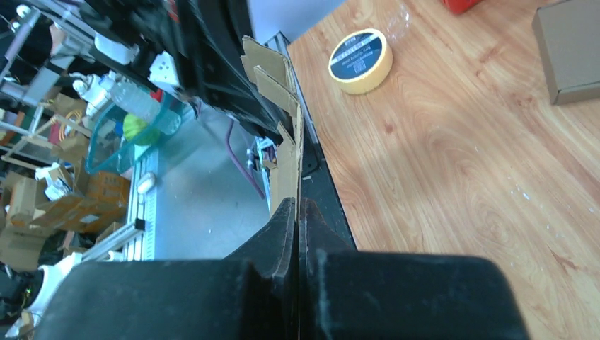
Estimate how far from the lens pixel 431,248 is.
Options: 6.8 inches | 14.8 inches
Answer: 14.8 inches
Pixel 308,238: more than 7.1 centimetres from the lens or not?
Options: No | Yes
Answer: Yes
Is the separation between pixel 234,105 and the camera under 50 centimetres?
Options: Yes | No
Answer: Yes
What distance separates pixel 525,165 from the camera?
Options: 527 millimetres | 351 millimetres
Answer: 351 millimetres
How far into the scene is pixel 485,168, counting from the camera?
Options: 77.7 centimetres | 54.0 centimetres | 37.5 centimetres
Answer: 37.5 centimetres
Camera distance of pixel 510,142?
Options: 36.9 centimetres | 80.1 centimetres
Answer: 36.9 centimetres
